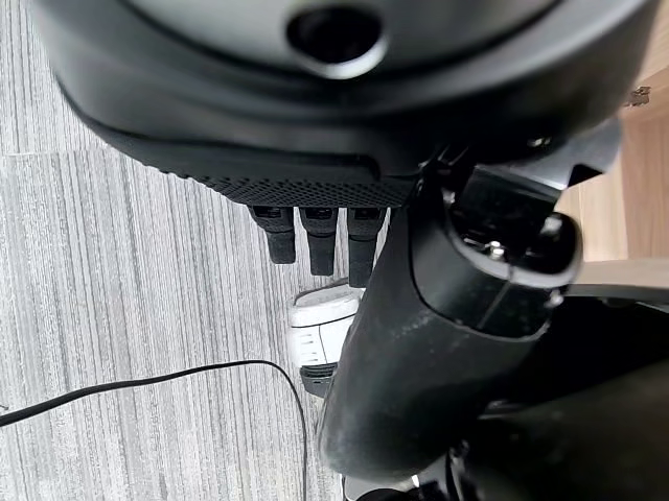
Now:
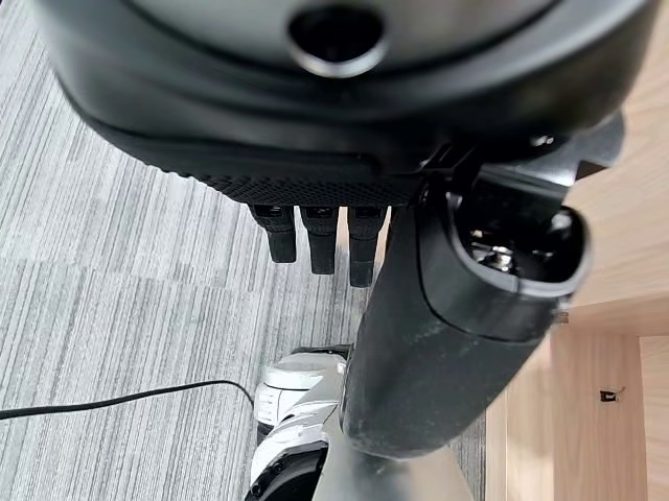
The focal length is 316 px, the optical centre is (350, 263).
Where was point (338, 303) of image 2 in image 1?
hidden
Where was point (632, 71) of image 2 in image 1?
on the gripper
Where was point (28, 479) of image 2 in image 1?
[140, 364]
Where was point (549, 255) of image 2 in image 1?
on the gripper
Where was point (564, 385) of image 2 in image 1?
[644, 189]
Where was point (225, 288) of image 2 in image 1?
hidden
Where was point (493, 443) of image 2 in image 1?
hidden
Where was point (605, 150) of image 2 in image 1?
on the gripper
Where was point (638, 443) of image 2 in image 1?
out of view
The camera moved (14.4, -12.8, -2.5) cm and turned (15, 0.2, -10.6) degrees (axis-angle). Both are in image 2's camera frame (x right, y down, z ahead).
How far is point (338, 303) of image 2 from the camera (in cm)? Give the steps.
Match in image 1: hidden, so can't triangulate
Depth: about 69.1 cm
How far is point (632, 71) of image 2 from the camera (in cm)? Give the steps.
Match in image 1: it moves with the camera, so can't triangulate
Depth: about 4.9 cm
